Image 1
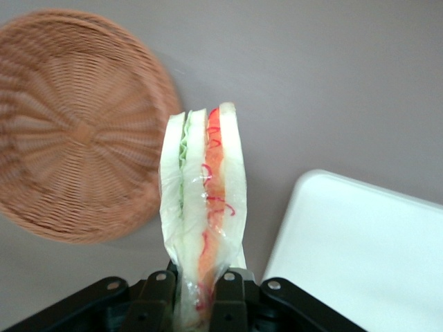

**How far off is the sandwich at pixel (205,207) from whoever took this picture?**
Approx. 133mm.

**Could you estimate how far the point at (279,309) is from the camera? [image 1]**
Approx. 99mm.

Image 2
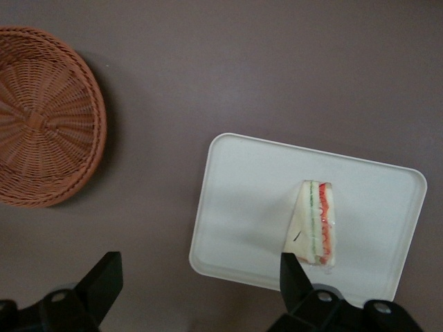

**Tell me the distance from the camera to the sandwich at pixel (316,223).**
Approx. 449mm.

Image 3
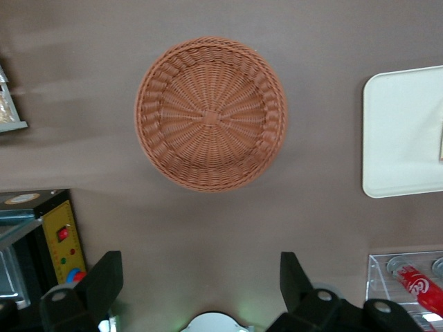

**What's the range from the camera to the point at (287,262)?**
Approx. 132mm.

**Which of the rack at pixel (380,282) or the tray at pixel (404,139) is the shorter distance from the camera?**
The tray.

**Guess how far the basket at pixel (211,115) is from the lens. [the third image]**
Approx. 556mm.

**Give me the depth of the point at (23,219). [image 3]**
Approx. 505mm.

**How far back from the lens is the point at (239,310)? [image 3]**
Approx. 693mm.

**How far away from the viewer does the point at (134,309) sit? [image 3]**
Approx. 700mm.

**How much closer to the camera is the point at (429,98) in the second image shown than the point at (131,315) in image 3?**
261mm.

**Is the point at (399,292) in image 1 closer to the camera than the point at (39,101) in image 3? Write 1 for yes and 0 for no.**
1

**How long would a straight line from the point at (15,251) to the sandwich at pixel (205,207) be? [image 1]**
Approx. 445mm.

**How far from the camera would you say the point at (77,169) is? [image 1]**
Approx. 387mm.

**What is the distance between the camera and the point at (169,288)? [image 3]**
Approx. 680mm.

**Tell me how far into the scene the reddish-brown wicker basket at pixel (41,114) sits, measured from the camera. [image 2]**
Approx. 477mm.

